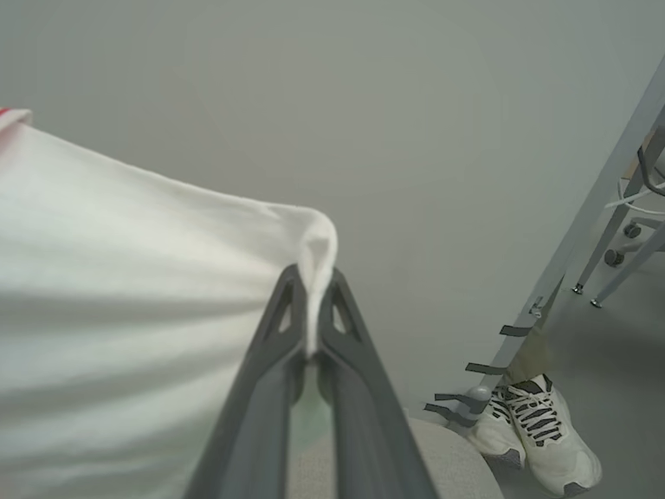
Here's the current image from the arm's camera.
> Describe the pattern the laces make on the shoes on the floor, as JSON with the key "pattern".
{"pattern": "dark and light stripes"}
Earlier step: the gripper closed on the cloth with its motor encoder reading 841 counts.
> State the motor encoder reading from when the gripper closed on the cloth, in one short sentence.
The motor encoder read 841 counts.
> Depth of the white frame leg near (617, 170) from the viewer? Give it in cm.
about 51.5 cm
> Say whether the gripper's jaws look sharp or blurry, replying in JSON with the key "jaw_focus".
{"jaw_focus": "blurry"}
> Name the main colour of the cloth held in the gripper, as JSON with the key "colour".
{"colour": "white"}
